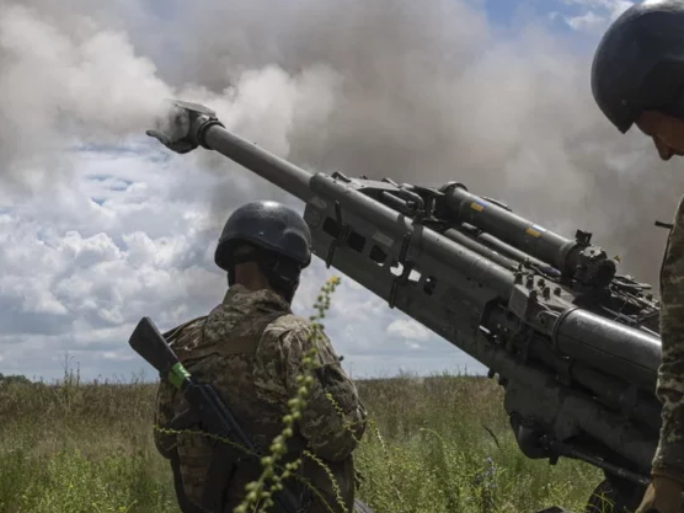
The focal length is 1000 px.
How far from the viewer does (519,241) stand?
671 cm

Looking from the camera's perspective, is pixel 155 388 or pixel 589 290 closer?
pixel 589 290

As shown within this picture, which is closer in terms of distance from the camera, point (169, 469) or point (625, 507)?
point (625, 507)

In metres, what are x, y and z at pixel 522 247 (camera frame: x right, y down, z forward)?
(1.23, -0.06, 6.73)

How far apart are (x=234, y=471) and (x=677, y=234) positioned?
81.1 inches

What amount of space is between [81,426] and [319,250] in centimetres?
546

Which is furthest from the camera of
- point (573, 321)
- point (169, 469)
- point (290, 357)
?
point (169, 469)

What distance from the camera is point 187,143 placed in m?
9.36

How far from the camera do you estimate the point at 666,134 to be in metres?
2.74

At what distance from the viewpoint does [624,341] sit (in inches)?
210

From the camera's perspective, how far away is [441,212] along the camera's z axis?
7252mm

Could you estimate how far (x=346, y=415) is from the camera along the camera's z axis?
156 inches

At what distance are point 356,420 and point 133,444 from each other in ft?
22.1

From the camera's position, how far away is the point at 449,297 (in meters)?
6.67

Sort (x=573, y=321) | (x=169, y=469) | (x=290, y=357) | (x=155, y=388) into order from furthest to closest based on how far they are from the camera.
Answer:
(x=155, y=388), (x=169, y=469), (x=573, y=321), (x=290, y=357)

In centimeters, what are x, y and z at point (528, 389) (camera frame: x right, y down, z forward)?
(114, 81, 606)

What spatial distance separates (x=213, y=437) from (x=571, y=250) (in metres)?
3.06

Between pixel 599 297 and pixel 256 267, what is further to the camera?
pixel 599 297

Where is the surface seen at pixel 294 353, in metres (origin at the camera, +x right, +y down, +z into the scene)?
(-0.18, 0.37, 3.87)

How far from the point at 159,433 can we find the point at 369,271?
330 cm

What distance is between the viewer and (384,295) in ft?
23.8

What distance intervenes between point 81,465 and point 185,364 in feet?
12.6

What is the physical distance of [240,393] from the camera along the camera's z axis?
4.06 meters
